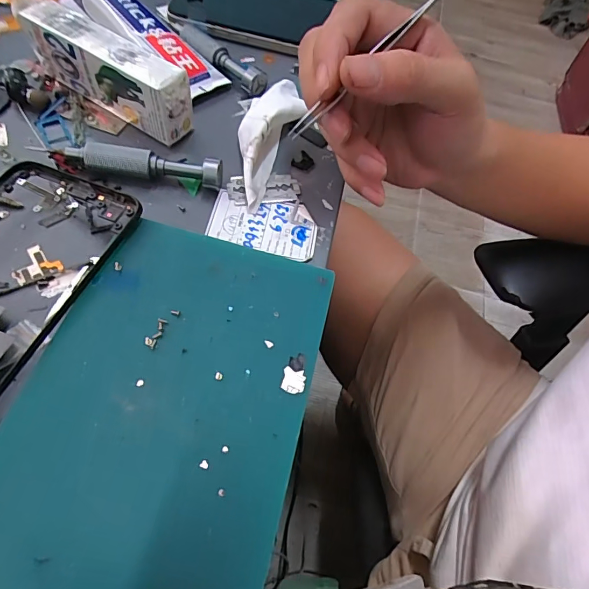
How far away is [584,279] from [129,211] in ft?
1.316

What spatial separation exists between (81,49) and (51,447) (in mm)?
212

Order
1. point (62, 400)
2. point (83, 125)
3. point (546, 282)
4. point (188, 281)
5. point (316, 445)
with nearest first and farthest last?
1. point (62, 400)
2. point (188, 281)
3. point (83, 125)
4. point (546, 282)
5. point (316, 445)

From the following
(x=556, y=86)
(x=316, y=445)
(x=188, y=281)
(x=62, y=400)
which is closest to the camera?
(x=62, y=400)

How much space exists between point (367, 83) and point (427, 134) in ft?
0.211

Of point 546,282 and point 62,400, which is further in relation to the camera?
point 546,282

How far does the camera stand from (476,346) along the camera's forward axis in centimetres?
43.5

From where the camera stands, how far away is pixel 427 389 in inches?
16.90

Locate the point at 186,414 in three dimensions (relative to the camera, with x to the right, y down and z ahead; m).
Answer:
(-0.042, 0.047, 0.163)

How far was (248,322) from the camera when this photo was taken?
18.7cm

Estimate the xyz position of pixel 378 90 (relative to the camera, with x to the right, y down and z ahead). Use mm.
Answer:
(39, -95, 195)

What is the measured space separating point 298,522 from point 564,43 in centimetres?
205.0

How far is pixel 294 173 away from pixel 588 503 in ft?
0.924

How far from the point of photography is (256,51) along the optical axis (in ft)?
1.046

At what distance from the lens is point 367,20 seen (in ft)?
0.666

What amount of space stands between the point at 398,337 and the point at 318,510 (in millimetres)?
531

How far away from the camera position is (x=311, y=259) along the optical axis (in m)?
0.228

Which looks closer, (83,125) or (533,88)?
(83,125)

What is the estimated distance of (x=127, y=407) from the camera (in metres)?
0.162

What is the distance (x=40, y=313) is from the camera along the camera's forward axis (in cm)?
19.5

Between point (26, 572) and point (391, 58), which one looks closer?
point (26, 572)

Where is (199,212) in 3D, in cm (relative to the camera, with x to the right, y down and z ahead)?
(-5.4, -4.6, 23.8)

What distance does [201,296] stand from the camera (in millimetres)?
191
